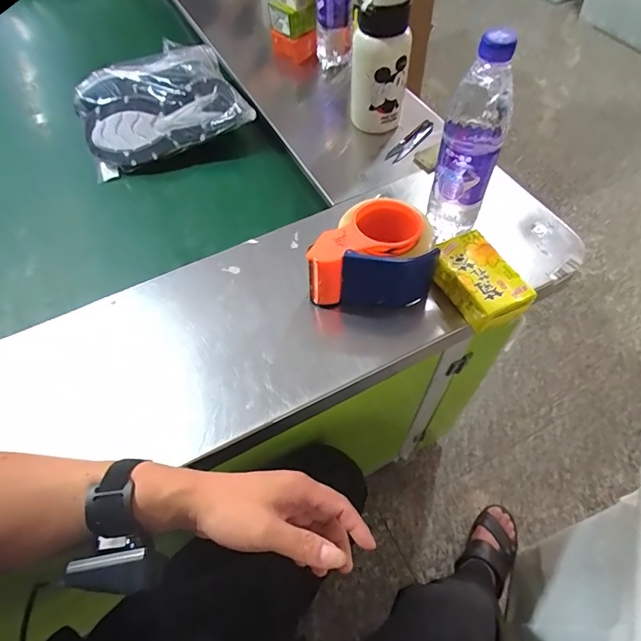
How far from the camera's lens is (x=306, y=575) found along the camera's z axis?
19.60 inches

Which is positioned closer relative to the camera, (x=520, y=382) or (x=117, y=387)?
(x=117, y=387)

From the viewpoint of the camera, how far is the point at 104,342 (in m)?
0.49

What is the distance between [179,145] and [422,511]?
931mm

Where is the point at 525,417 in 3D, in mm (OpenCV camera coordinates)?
(539, 256, 1137)

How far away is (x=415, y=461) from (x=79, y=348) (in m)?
0.86

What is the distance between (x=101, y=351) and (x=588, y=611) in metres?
0.70

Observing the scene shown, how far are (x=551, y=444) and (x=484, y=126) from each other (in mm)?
951

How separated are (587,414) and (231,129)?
1104 mm

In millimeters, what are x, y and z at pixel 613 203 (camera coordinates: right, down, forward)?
(1049, -417, 1545)

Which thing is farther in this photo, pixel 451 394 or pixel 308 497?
pixel 451 394

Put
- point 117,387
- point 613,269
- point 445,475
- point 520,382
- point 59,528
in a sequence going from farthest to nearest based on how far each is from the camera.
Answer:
point 613,269 > point 520,382 > point 445,475 > point 117,387 > point 59,528

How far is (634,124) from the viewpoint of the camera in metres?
1.79

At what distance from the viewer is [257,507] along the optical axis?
1.111ft

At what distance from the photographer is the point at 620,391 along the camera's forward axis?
1.17 meters

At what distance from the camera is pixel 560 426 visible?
44.22 inches

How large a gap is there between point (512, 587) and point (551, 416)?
17.07 inches

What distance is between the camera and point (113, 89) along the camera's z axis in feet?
2.28

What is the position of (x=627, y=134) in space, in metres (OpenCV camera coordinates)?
(1.244, -0.755, 1.751)

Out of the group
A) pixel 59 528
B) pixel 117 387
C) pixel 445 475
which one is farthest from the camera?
pixel 445 475

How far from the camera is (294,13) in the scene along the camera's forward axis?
0.75 meters

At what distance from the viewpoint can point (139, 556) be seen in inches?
13.20

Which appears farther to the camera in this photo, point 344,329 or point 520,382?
point 520,382
